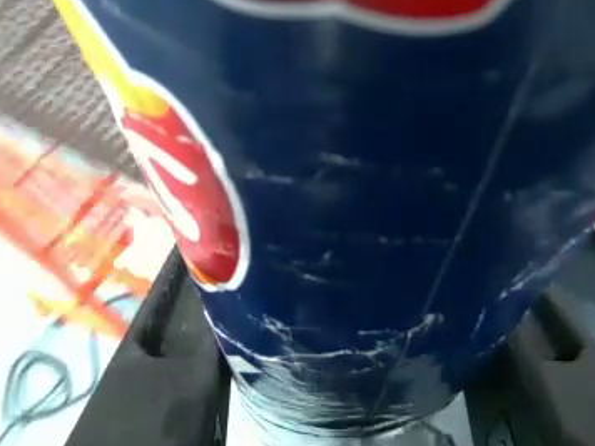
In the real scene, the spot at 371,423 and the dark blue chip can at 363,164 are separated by 60mm, point to point.
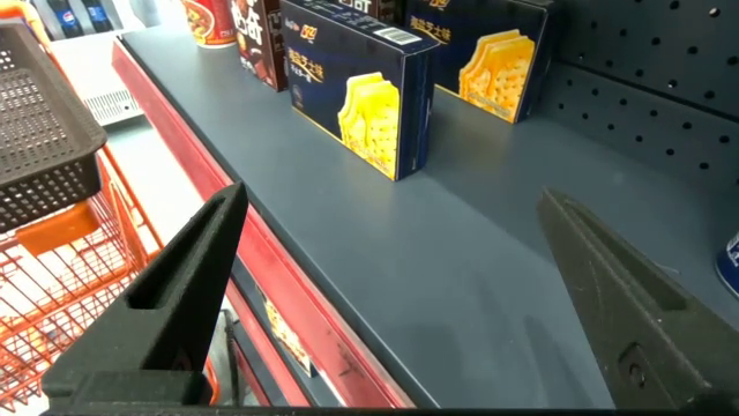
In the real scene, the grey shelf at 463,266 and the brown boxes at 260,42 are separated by 329mm, point to point.
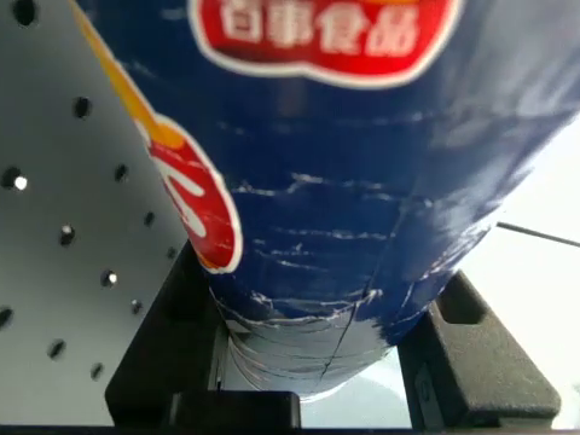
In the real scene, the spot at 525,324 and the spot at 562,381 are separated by 31mm, point to point.
